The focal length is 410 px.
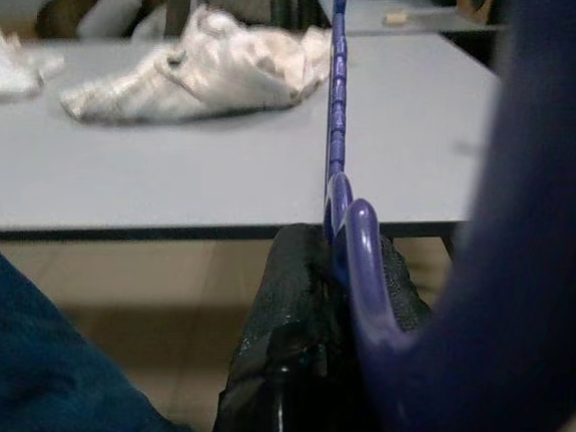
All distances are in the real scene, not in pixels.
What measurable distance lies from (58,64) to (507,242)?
2.958 feet

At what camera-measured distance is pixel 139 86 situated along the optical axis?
53.2cm

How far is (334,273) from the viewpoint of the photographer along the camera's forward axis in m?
0.074

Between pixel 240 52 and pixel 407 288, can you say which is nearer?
pixel 407 288

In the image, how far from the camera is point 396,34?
36.16 inches

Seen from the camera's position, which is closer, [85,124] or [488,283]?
[488,283]

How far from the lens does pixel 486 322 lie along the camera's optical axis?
0.062 meters

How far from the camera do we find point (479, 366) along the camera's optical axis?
6.1cm

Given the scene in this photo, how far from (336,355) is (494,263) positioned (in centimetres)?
2.9

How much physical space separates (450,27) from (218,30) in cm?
66.2

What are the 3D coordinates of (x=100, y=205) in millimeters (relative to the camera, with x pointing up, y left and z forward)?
(10, 182, 398)

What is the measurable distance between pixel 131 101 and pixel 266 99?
17.8 cm

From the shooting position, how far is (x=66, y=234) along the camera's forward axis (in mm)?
374

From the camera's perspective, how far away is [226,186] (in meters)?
0.414

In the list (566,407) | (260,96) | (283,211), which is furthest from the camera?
(260,96)

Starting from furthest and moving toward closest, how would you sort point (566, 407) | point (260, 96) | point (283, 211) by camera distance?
point (260, 96), point (283, 211), point (566, 407)

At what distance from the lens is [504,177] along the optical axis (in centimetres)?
6.2

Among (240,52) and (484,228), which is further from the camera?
(240,52)

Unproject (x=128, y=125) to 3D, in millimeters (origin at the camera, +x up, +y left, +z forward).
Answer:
(122, 216, 552)

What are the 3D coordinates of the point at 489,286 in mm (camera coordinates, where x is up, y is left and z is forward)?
(-11, -31, 63)

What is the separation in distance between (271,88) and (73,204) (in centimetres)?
27.1

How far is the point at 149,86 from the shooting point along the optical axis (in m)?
0.535
